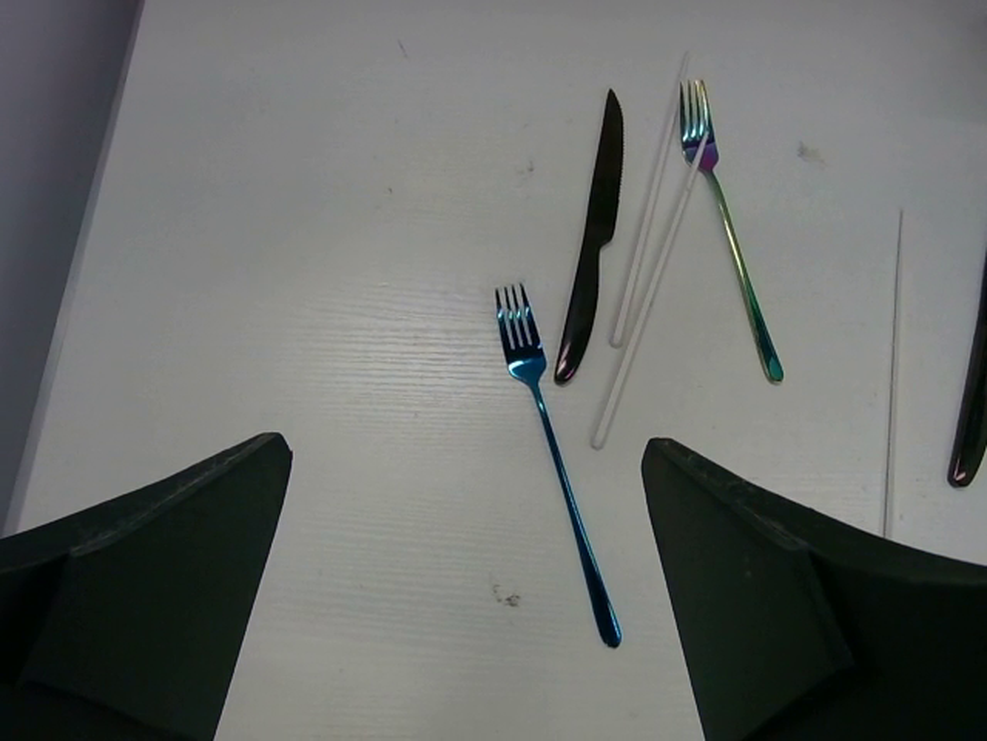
left/right shift for the blue fork at pixel [518, 332] (cm; positive means right):
+2.4
the glossy dark knife at pixel [605, 193] offset from the jaw tips along pointing direction (cm):
26.5
gap fingertips the iridescent fork at pixel [694, 104] (cm):
37.0
approach-axis distance from the gripper tips to the blue fork at pixel [518, 332] (cm):
17.6
the glossy dark knife at pixel [605, 193] left/right of gripper:
right
